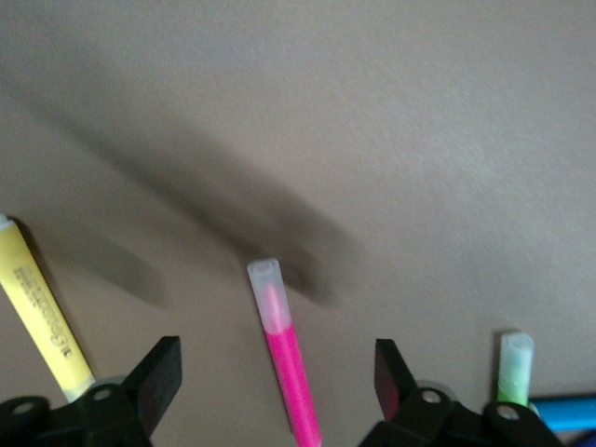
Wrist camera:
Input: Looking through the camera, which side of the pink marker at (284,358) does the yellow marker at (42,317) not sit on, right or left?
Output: right
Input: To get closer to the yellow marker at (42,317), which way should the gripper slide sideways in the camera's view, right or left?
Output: left
